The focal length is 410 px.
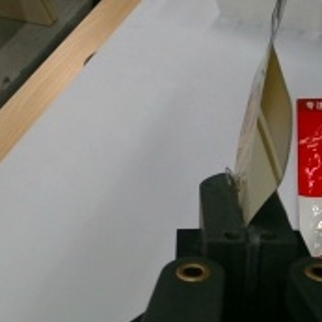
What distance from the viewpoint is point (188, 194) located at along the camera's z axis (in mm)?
363

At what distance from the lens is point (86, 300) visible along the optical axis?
1.080 feet

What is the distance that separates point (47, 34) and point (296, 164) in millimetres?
1561

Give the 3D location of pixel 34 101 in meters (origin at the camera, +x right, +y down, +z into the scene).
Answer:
(-0.158, -0.074, 0.527)

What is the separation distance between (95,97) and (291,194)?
9.85 inches

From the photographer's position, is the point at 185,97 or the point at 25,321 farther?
the point at 185,97

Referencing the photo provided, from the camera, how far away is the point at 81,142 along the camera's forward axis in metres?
0.44

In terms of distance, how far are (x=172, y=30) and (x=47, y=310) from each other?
35.1 centimetres

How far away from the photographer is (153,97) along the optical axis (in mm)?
449

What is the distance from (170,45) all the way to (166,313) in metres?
0.46

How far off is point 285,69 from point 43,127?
0.27m

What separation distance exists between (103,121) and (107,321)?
0.702ft

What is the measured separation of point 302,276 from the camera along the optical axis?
0.228 feet

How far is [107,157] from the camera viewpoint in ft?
1.36

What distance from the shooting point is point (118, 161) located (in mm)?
408

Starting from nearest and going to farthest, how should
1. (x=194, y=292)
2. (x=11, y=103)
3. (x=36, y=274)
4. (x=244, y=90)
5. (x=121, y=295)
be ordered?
(x=194, y=292), (x=121, y=295), (x=36, y=274), (x=244, y=90), (x=11, y=103)

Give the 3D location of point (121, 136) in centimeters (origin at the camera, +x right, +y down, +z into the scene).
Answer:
(-4.0, -2.5, 42.6)

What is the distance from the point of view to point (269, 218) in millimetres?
92

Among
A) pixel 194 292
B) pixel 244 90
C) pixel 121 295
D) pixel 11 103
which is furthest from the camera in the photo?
pixel 11 103

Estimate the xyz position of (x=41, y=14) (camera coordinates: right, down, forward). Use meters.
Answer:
(-0.476, -0.590, 1.699)

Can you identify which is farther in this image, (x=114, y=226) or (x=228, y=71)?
(x=228, y=71)

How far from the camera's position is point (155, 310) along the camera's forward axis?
63 millimetres

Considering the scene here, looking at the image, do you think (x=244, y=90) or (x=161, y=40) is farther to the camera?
(x=161, y=40)
